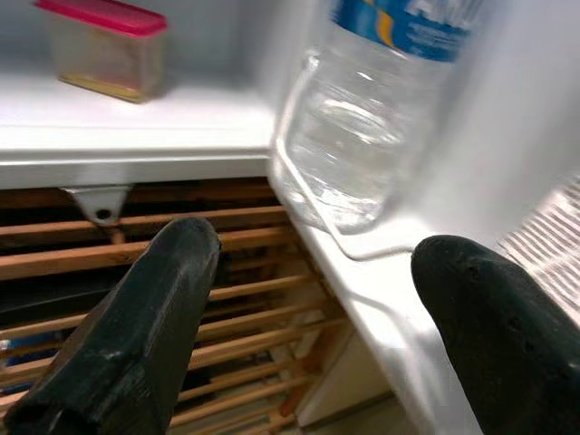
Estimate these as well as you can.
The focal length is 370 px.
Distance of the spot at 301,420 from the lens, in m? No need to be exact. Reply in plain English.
The distance from the camera to the spot at 301,420 is 0.78 meters.
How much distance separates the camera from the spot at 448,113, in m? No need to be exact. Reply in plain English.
From the viewpoint of this photo, the spot at 448,113 is 0.19 meters away.
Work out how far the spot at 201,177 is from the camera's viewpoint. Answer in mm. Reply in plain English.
From where the picture was taken, the spot at 201,177 is about 319 millimeters away.
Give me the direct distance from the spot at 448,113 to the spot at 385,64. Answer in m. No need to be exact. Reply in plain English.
A straight line from the spot at 448,113 to the spot at 385,64 would be 0.06 meters long.
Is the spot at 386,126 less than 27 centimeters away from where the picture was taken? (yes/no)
yes
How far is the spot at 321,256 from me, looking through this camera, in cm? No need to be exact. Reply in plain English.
The camera is separated from the spot at 321,256 by 20 centimeters.
